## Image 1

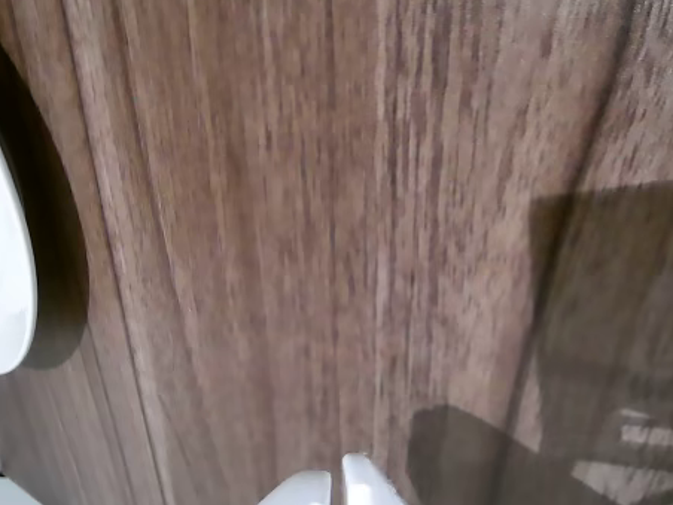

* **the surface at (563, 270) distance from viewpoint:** 0.105 meters
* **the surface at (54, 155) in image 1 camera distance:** 0.173 meters
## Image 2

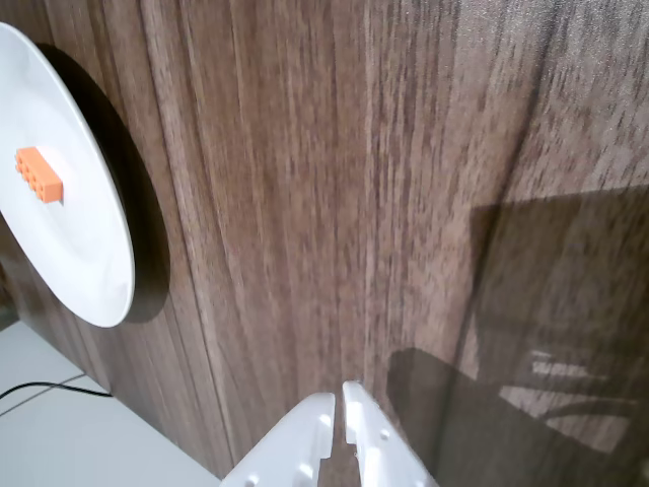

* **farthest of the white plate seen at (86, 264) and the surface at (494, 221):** the white plate seen at (86, 264)
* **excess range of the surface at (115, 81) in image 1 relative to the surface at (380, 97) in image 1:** 0.036 meters
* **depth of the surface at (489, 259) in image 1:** 0.111 meters
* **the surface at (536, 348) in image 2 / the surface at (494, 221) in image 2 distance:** 0.039 meters
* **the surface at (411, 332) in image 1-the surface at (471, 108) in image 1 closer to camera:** the surface at (471, 108) in image 1
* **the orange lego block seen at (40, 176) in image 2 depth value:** 0.213 meters
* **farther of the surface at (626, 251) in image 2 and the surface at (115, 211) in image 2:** the surface at (115, 211) in image 2
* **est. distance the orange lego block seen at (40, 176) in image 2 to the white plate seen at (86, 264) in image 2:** 0.060 meters
